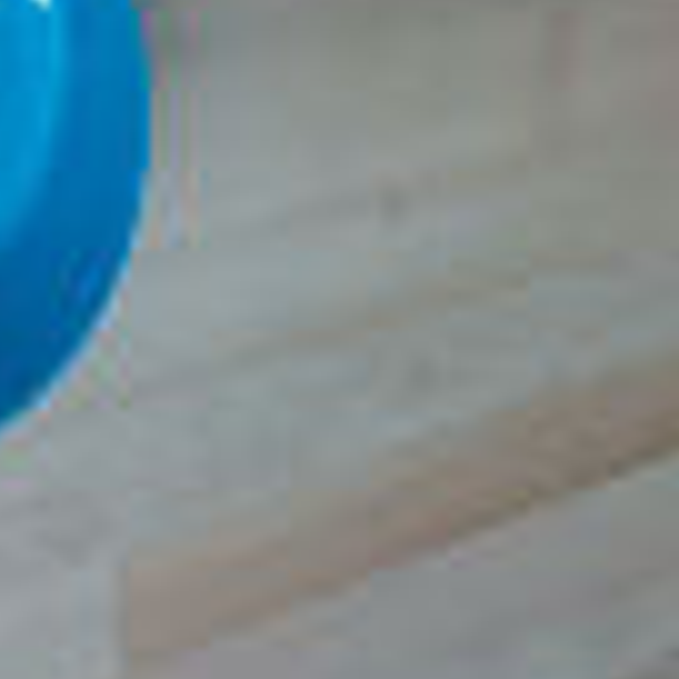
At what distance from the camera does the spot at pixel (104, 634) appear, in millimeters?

450 mm

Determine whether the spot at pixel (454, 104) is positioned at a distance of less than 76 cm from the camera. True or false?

true

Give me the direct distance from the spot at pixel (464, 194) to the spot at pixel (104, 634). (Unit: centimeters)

17.4 cm

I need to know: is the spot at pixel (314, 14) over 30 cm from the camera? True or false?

true

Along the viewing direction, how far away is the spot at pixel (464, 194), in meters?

0.443 m

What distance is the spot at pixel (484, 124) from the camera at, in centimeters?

43.6 cm

